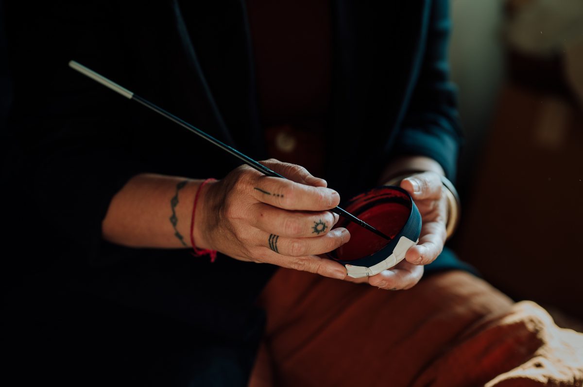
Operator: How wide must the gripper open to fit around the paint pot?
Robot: 7.8 cm
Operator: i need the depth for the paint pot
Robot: 50.9 cm
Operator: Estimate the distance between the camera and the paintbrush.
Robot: 45.7 cm
